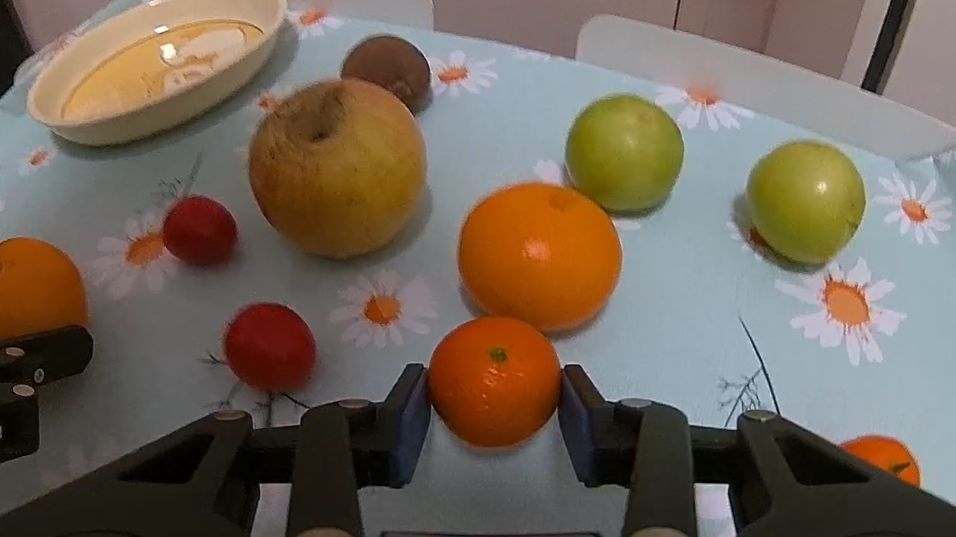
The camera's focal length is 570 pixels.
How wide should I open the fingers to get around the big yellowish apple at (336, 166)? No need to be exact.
3 inches

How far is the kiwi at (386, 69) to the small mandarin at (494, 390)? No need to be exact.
8 inches

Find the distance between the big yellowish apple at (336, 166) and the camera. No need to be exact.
8 inches

